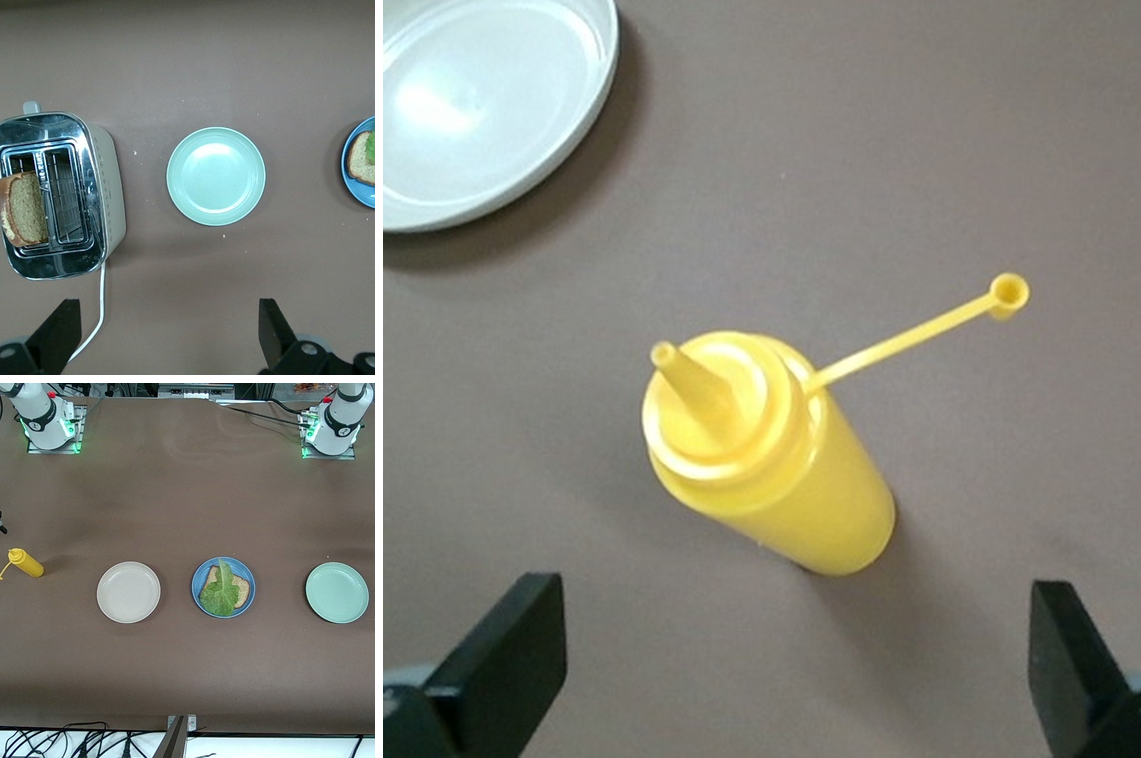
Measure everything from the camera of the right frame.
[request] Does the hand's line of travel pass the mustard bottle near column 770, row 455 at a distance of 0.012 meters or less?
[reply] no
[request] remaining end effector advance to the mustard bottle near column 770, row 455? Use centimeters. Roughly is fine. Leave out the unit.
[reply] 2
